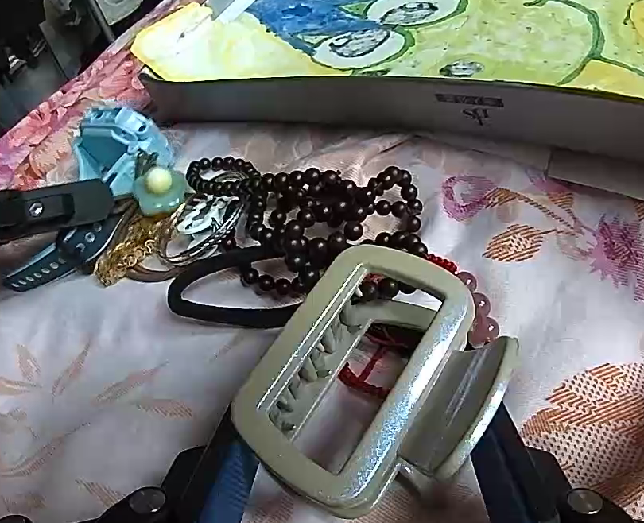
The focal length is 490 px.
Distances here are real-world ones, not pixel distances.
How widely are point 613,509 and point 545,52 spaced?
191 millimetres

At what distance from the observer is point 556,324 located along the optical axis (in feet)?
0.44

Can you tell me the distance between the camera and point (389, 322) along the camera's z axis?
117mm

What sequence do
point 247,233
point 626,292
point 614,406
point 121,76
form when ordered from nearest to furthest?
point 614,406, point 626,292, point 247,233, point 121,76

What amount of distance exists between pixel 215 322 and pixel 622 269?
136mm

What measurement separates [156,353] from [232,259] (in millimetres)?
43

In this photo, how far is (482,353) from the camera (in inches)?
3.89

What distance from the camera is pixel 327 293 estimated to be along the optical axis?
11.4 cm

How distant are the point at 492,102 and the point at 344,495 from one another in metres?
0.13

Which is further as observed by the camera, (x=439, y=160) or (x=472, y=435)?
(x=439, y=160)

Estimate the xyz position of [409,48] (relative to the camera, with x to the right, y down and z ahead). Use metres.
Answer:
(0.041, -0.105, 0.221)

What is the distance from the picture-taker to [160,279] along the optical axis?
0.18 metres

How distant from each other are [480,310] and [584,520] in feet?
0.27

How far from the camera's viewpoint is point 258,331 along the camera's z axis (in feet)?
0.52

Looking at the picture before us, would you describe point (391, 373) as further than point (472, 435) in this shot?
Yes

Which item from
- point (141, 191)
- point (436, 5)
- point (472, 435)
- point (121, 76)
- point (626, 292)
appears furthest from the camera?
point (121, 76)

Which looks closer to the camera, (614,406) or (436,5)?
(614,406)

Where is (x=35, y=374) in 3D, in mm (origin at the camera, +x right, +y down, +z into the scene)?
(-115, 43, 167)

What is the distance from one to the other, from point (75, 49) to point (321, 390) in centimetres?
140.7

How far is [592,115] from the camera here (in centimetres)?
13.2

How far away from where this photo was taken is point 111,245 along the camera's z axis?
20.0 cm

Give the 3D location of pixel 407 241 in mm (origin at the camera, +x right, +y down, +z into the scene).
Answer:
(27, -6, 153)

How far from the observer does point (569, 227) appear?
151mm
